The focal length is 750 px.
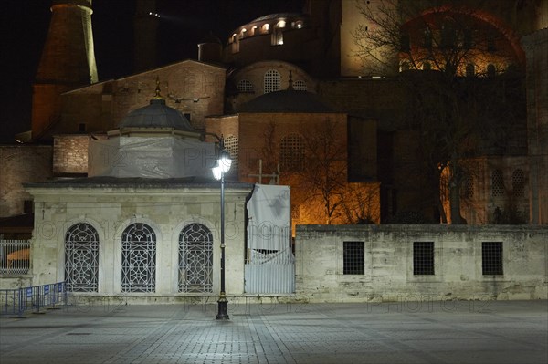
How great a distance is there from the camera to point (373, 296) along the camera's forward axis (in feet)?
73.8

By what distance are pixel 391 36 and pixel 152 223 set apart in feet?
43.5

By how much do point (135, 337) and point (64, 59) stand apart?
39.7 m

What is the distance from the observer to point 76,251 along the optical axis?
885 inches

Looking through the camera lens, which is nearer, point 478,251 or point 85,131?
point 478,251

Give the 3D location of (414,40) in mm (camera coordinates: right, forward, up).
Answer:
(6661, 35562, 6726)

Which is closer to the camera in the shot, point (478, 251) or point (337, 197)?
point (478, 251)

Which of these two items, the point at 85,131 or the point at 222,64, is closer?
the point at 85,131

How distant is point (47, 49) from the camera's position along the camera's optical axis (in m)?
51.1

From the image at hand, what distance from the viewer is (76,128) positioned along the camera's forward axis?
4584 centimetres

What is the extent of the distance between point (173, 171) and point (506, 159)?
21.9 metres

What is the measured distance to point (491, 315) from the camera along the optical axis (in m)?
18.2

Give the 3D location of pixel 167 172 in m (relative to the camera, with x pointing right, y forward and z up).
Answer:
(-3.61, 25.41, 0.31)

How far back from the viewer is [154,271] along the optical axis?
22.3 meters

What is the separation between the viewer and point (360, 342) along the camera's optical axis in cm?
1347

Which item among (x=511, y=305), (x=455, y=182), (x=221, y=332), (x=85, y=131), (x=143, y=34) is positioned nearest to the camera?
(x=221, y=332)

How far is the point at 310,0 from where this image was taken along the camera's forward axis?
2227 inches

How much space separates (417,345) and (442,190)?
2820 cm

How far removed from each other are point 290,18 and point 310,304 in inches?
1525

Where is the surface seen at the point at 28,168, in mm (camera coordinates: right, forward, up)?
(-14897, 45469, 832)

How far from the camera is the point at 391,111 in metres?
45.2

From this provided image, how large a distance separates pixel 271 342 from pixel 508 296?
459 inches

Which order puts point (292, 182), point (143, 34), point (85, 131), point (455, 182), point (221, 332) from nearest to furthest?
point (221, 332) < point (455, 182) < point (292, 182) < point (85, 131) < point (143, 34)
